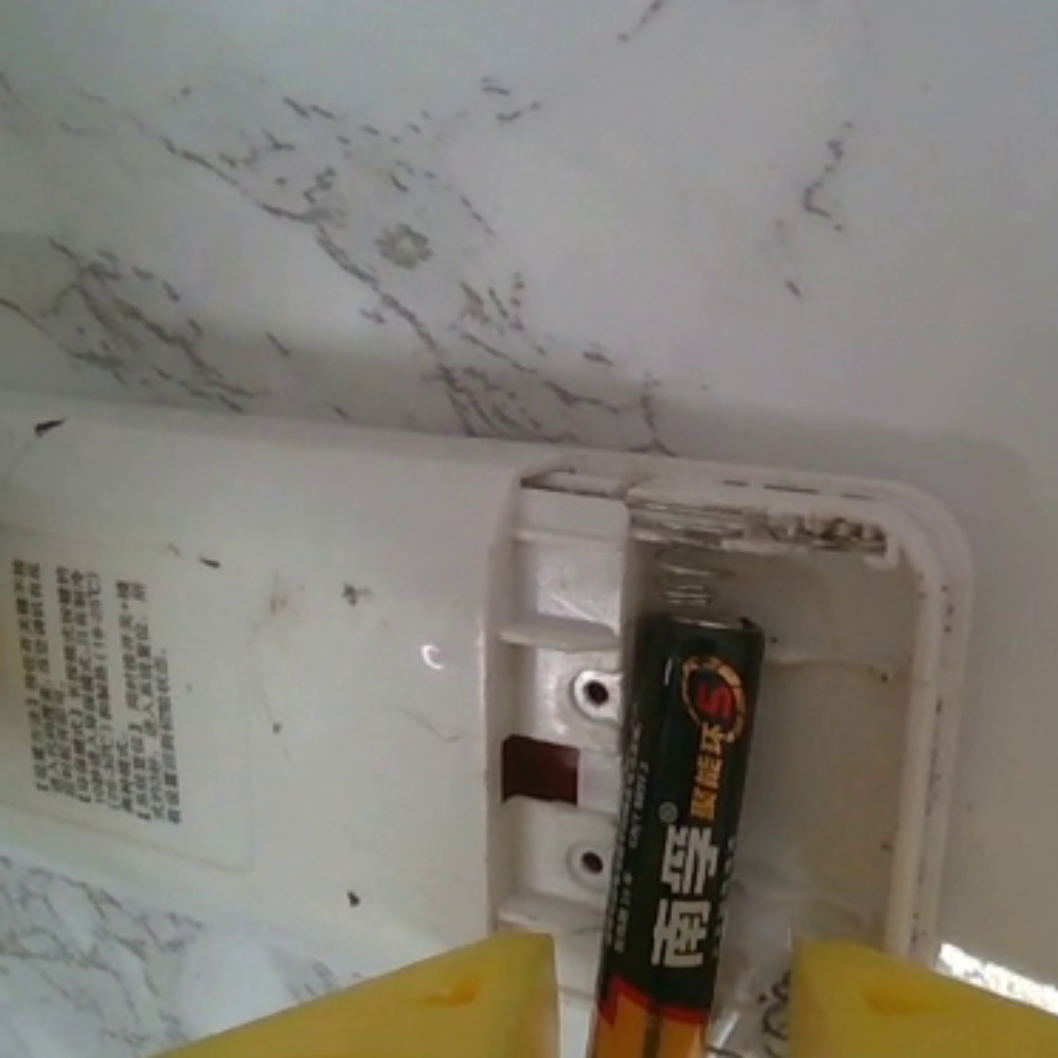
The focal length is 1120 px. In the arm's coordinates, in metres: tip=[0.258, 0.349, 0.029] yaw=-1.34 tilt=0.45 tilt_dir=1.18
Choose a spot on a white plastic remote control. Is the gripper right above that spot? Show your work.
White plastic remote control: pixel (274, 695)
Spot straight below the gripper: (675, 993)
Gap right in the image: about -0.039 m
Gap up in the image: about 0.022 m
Image right, in the arm's axes = (cos(yaw), sin(yaw)) = (cos(-1.34), sin(-1.34)) = (0.229, -0.973)
Image up, in the arm's axes = (-sin(yaw), cos(yaw)) = (0.973, 0.229)
Move = gap right * image right + gap up * image up = -0.039 * (0.229, -0.973) + 0.022 * (0.973, 0.229) = (0.012, 0.043) m
New position = tip + move = (0.258, 0.349) + (0.012, 0.043) = (0.270, 0.392) m
Length of the move = sqrt(0.012^2 + 0.043^2) = 0.045 m
Lined up (within 0.02 m)? 0.045 >= 0.02, so no
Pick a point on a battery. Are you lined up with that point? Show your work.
Battery: pixel (675, 866)
Spot straight below the gripper: (675, 993)
Gap right in the image: about 0.000 m
Gap up in the image: about 0.012 m
Image right, in the arm's axes = (cos(yaw), sin(yaw)) = (cos(-1.34), sin(-1.34)) = (0.229, -0.973)
Image up, in the arm's axes = (-sin(yaw), cos(yaw)) = (0.973, 0.229)
Move = gap right * image right + gap up * image up = 0.000 * (0.229, -0.973) + 0.012 * (0.973, 0.229) = (0.012, 0.003) m
New position = tip + move = (0.258, 0.349) + (0.012, 0.003) = (0.270, 0.352) m
Length of the move = sqrt(0.012^2 + 0.003^2) = 0.012 m
Lined up (within 0.02 m)? 0.012 < 0.02, so yes
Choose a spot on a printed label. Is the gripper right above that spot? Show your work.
Printed label: pixel (103, 681)
Spot straight below the gripper: (675, 993)
Gap right in the image: about -0.061 m
Gap up in the image: about 0.021 m
Image right, in the arm's axes = (cos(yaw), sin(yaw)) = (cos(-1.34), sin(-1.34)) = (0.229, -0.973)
Image up, in the arm's axes = (-sin(yaw), cos(yaw)) = (0.973, 0.229)
Move = gap right * image right + gap up * image up = -0.061 * (0.229, -0.973) + 0.021 * (0.973, 0.229) = (0.006, 0.064) m
New position = tip + move = (0.258, 0.349) + (0.006, 0.064) = (0.264, 0.413) m
Length of the move = sqrt(0.006^2 + 0.064^2) = 0.064 m
Lined up (within 0.02 m)? 0.064 >= 0.02, so no
